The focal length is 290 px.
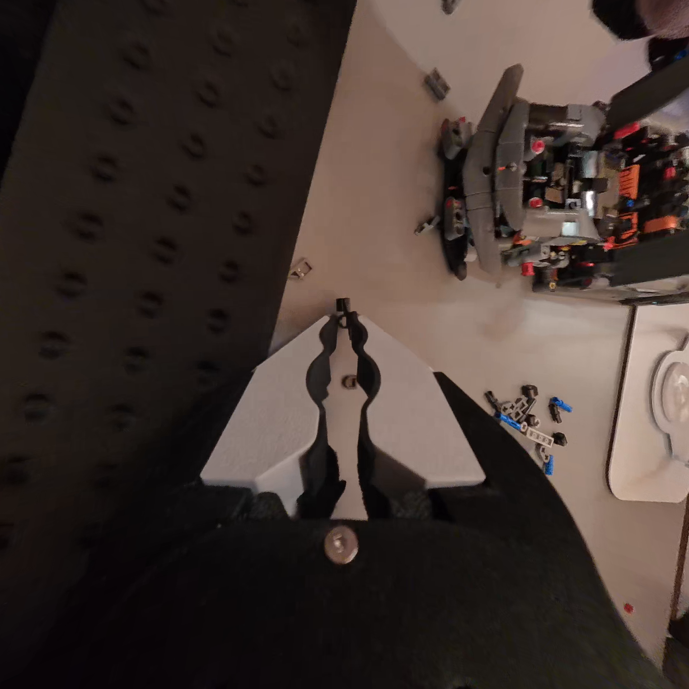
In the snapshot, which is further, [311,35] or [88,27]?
[311,35]

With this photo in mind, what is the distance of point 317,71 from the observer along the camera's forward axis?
0.135 meters

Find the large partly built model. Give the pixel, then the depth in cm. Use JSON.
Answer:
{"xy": [559, 193], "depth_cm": 17.6}

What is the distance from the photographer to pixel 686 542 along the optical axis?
1.099ft

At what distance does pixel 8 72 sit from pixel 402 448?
0.178 metres

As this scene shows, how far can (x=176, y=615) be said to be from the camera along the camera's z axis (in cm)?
4.1

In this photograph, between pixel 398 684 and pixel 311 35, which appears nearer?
pixel 398 684

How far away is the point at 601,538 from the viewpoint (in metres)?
0.268

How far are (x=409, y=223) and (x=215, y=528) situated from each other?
177mm

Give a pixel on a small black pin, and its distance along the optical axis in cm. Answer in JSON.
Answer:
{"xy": [342, 305], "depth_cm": 15.0}

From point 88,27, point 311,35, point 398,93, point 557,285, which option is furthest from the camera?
point 557,285

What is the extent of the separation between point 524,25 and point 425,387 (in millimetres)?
289

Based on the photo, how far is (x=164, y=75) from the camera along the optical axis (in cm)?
10.9

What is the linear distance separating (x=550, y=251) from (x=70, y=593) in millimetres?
289

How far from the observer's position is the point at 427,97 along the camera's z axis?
7.03 inches

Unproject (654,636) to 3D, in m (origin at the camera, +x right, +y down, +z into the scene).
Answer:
(0.334, 0.315, 0.311)

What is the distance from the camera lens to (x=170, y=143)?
110 millimetres

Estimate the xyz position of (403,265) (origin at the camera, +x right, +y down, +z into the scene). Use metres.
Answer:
(0.036, -0.049, 0.177)

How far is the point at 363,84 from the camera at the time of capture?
16.2cm
